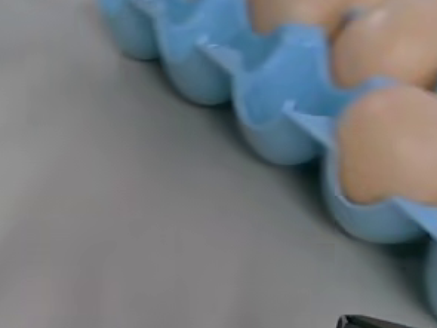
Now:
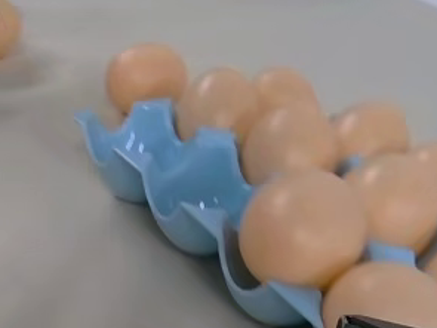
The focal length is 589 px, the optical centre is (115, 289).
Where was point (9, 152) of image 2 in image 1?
[14, 11]
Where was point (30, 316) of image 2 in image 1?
[53, 154]
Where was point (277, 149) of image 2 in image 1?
out of view
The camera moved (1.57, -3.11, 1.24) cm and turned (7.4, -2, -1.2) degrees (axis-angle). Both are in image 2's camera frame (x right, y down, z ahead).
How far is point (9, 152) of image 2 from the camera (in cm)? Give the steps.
In image 1: (14, 11)
Lens distortion: small
Corrected for the turn = (14, 11) rotated by (-7.4, 2, 1.2) degrees = (44, 99)
Disparity in y = 99 - 152 = -53 px
Pixels from centre = 99 - 289 = -190 px
Depth = (focal length * move down - pixels from centre * move ahead) / disparity = (589 * (-3.11) - (-190) * 1.24) / (-53) = (-1831.79 - (-235.6)) / (-53) = -1596.19 / (-53) = 30.1 cm
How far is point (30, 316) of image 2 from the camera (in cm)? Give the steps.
In image 1: (53, 154)
Lens distortion: small
Corrected for the turn = (53, 154) rotated by (-7.4, 2, 1.2) degrees = (77, 231)
Disparity in y = 231 - 316 = -85 px
Pixels from centre = 231 - 289 = -58 px
Depth = (focal length * move down - pixels from centre * move ahead) / disparity = (589 * (-3.11) - (-58) * 1.24) / (-85) = (-1831.79 - (-71.92)) / (-85) = -1759.87 / (-85) = 20.7 cm
